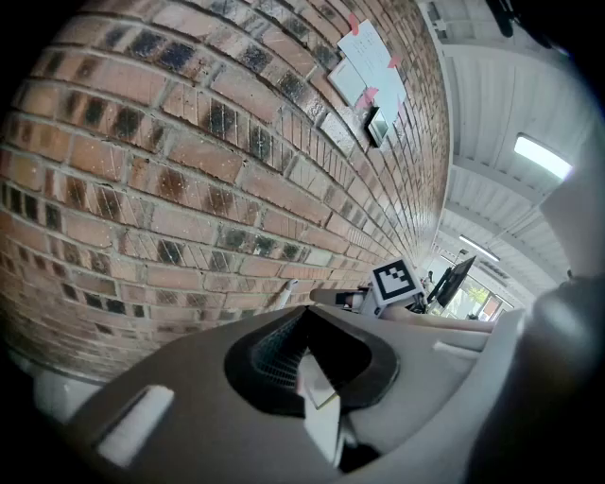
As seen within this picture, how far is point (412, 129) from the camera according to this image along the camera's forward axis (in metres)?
0.434

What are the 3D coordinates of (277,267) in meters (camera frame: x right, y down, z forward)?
(-0.070, 0.072, 0.375)

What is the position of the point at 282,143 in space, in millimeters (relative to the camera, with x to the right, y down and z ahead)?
(-39, -177, 228)

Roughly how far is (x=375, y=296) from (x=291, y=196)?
246mm

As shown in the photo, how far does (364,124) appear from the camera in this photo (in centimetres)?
29.8

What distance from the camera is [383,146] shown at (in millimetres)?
381

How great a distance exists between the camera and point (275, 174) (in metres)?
0.253

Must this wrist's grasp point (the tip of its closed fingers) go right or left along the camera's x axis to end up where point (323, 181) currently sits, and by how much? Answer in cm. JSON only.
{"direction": "right", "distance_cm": 4.0}

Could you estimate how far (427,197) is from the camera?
101.5 centimetres

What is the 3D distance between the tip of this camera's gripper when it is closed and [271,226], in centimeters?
22.7

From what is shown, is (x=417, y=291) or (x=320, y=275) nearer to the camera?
(x=417, y=291)

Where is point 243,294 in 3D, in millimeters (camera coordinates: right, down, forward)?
(-161, 145, 353)

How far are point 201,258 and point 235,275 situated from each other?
0.299 feet

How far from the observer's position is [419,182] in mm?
726

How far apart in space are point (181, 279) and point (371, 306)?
1.183 ft

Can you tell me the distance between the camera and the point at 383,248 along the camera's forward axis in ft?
2.639

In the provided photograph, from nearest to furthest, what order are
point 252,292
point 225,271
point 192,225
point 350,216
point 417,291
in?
point 417,291
point 192,225
point 225,271
point 252,292
point 350,216

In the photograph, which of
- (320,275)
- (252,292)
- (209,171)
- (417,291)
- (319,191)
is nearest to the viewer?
(417,291)

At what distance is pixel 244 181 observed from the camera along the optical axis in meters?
0.228

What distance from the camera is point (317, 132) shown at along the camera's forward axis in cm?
25.2

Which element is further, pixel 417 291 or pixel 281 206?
pixel 281 206

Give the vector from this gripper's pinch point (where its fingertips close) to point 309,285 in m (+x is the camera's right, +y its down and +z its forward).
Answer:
(0.015, 0.112, 0.404)

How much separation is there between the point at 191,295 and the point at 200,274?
0.066 metres

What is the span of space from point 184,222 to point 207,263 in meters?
0.096

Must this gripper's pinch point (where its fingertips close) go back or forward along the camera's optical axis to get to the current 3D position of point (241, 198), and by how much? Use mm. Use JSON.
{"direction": "forward", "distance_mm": 131}

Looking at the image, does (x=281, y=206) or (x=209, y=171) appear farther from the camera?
(x=281, y=206)

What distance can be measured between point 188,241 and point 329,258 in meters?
0.417
